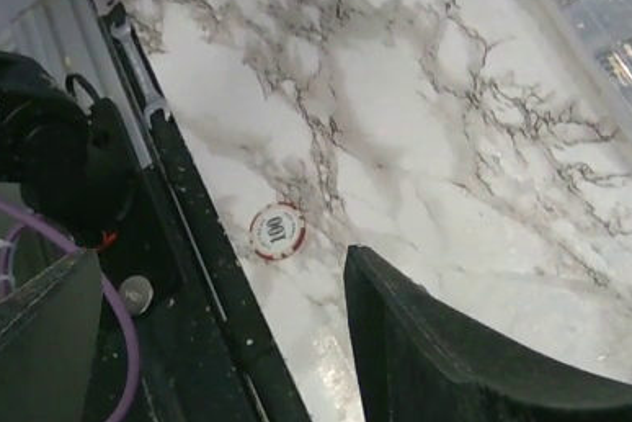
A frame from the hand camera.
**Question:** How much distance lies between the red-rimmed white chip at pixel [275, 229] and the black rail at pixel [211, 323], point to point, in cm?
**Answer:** ~7.4 cm.

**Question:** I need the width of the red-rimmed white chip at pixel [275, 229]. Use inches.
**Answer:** ~1.5 in.

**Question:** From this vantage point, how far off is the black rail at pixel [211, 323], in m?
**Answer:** ~0.420 m.

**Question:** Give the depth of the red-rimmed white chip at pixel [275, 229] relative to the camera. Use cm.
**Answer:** ~42.3 cm.

